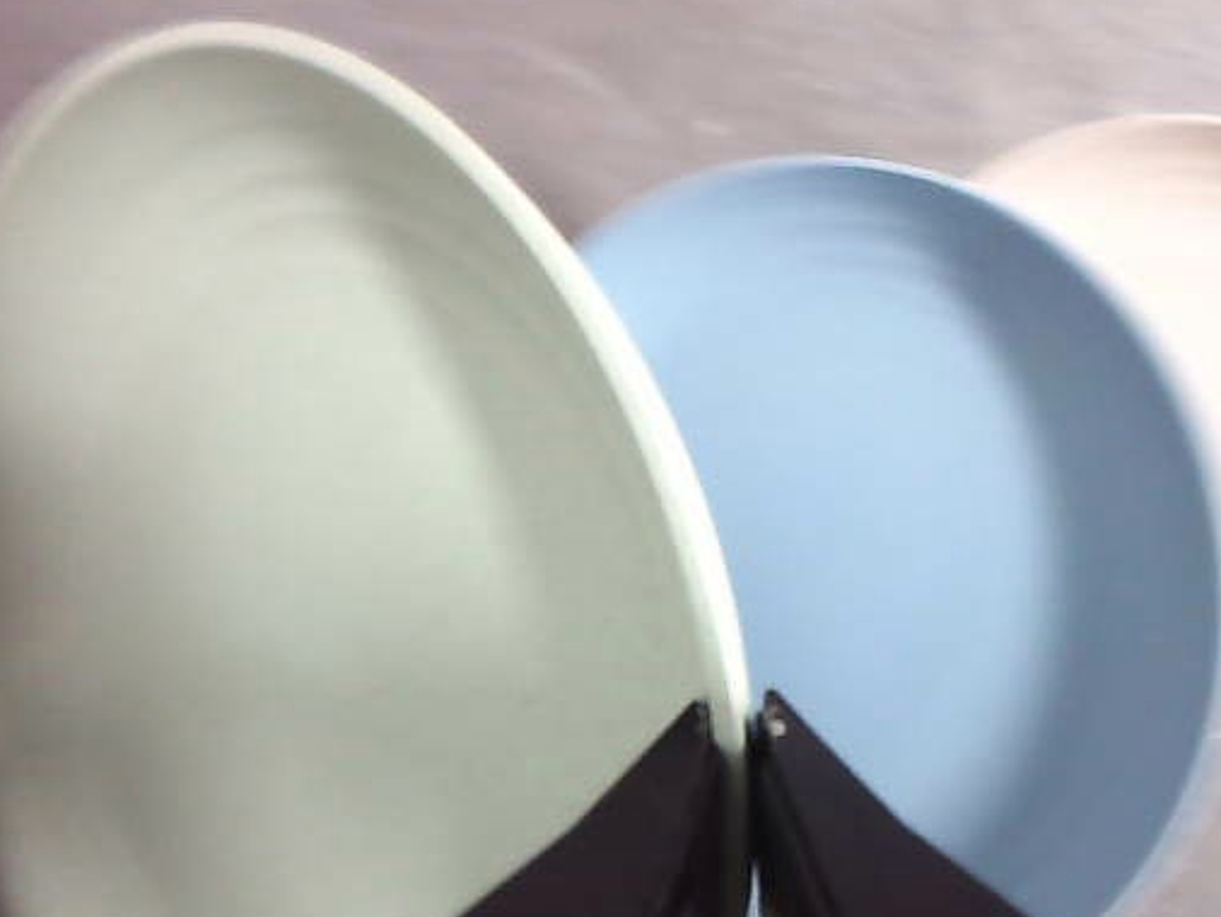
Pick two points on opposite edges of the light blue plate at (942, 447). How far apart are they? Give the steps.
Physical span ≈ 17.5 cm
Opposite edges: (814, 160), (1111, 909)
Span in the image = √((1111 - 814)² + (909 - 160)²) = 806 px
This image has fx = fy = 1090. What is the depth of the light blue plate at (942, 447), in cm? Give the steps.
Depth = focal length · physical span / span in the image = 1090 · 17.5 / 806 = 23.7 cm
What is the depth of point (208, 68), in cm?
14.9
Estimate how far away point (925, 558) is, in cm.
26.2
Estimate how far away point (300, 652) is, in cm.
17.7
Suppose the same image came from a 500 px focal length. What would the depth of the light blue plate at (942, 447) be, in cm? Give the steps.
Depth = focal length · physical span / span in the image = 500 · 17.5 / 806 = 10.9 cm
